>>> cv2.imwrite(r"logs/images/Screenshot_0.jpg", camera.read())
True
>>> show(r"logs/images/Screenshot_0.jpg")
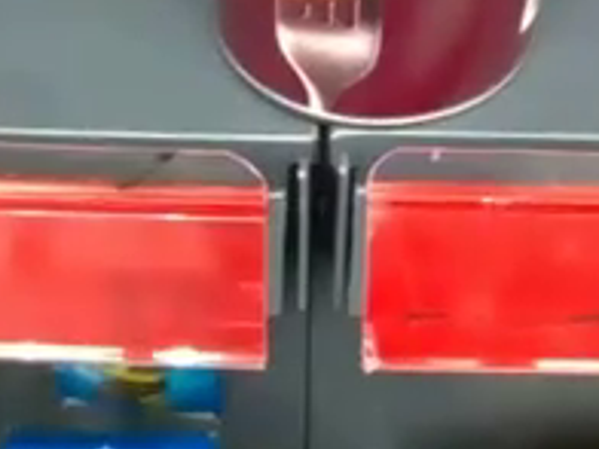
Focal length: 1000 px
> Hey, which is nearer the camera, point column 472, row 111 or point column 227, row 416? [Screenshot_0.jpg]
Point column 472, row 111.
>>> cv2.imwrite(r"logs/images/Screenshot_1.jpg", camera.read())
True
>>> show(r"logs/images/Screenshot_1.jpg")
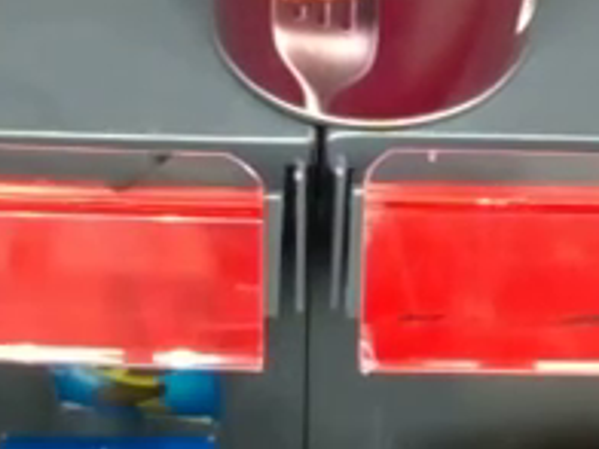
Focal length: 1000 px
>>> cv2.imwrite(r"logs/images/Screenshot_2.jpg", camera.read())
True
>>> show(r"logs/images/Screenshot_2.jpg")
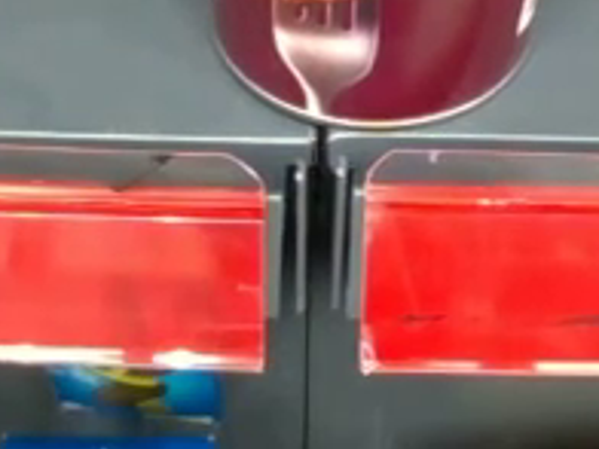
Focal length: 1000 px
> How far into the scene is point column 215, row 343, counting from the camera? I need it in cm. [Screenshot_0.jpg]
20.6 cm.
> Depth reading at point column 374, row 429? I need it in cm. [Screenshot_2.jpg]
58.6 cm.
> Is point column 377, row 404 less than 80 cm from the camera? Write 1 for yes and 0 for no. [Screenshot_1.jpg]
1
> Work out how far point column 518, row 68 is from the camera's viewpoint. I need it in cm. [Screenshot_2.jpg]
20.2 cm.
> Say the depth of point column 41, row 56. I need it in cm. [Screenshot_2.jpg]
20.4 cm.
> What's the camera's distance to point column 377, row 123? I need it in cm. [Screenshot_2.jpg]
19.1 cm.
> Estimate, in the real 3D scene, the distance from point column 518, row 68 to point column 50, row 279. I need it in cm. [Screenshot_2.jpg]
10.3 cm.
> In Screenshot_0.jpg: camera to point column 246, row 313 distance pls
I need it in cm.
20.2 cm.
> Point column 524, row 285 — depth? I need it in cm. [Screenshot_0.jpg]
19.4 cm.
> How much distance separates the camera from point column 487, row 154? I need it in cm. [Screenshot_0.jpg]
18.7 cm.
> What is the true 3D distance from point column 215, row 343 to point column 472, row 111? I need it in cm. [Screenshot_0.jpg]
7.0 cm.
